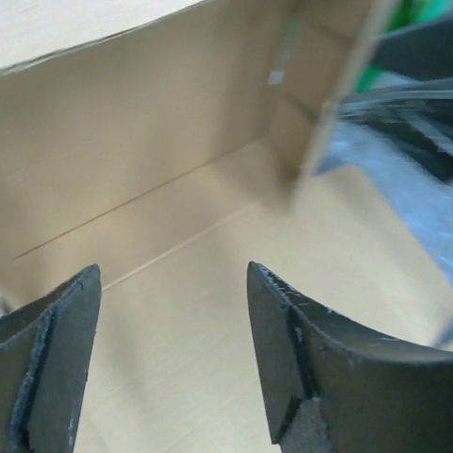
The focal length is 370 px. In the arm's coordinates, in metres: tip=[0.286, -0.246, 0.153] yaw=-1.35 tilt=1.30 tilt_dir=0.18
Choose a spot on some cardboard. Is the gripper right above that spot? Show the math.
Cardboard: pixel (144, 155)
Spot straight below the gripper: (149, 331)
Error right in the image ≈ -0.010 m
Error up in the image ≈ 0.121 m
Image right, in the arm's axes = (cos(yaw), sin(yaw)) = (cos(-1.35), sin(-1.35)) = (0.219, -0.976)
Image up, in the arm's axes = (-sin(yaw), cos(yaw)) = (0.976, 0.219)
Move = error right × image right + error up × image up = -0.010 × (0.219, -0.976) + 0.121 × (0.976, 0.219) = (0.116, 0.036) m
New position = tip + move = (0.286, -0.246) + (0.116, 0.036) = (0.402, -0.210) m
Distance to move = √(0.116² + 0.036²) = 0.121 m
Lined up (within 0.02 m)? 0.121 ≥ 0.02, so no
